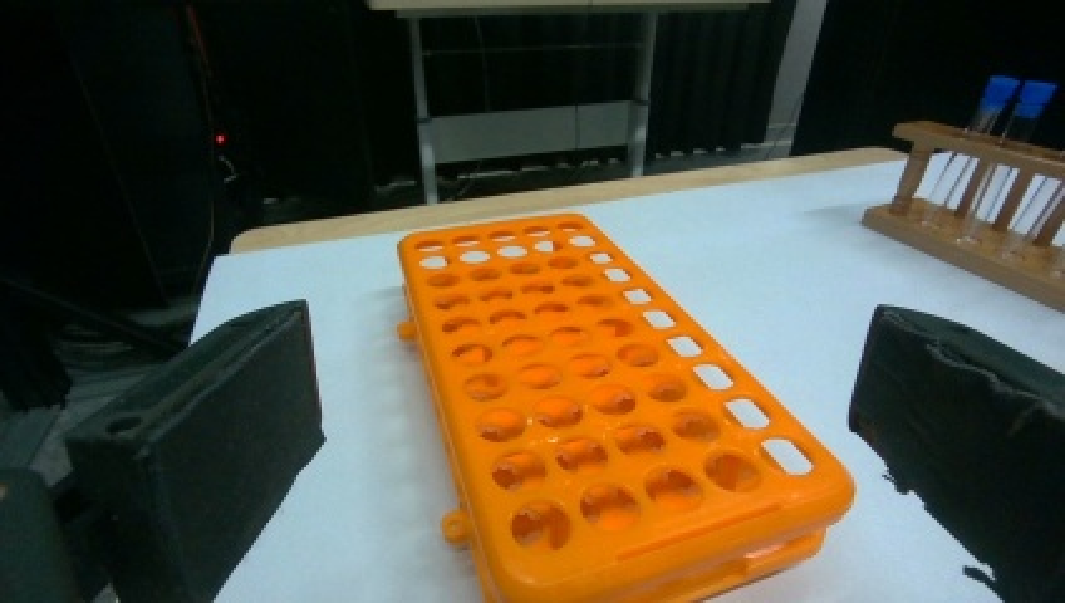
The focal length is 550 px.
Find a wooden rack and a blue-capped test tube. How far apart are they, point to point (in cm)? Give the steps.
Wooden rack: pixel (1026, 270), depth ≈ 37.2 cm
Blue-capped test tube: pixel (1000, 89), depth ≈ 36.4 cm
Gap across the image ≈ 12.3 cm
Depth gap = 37.2 − 36.4 = 0.8 cm
Distance = √(gap across the image² + depth gap²) = √(12.3² + 0.8²) = 12.3 cm
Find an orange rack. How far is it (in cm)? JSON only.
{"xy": [651, 488], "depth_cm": 18.2}
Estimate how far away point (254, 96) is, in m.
1.727
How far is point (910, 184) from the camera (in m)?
0.437
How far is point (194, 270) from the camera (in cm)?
134.6
